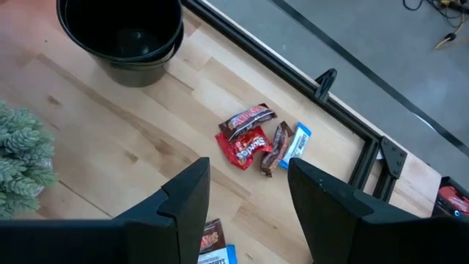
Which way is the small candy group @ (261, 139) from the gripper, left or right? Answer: right
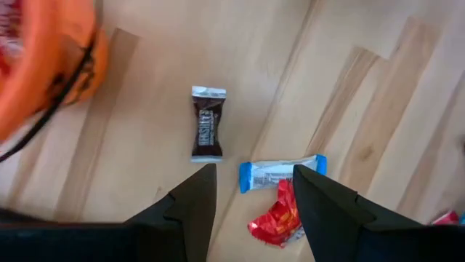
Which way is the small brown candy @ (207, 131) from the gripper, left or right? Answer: left
